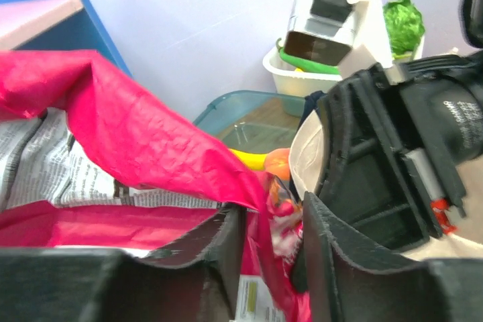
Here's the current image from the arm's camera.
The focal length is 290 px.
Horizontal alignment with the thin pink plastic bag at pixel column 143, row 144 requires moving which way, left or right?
Left.
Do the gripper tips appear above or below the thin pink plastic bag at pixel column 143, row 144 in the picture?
Below.
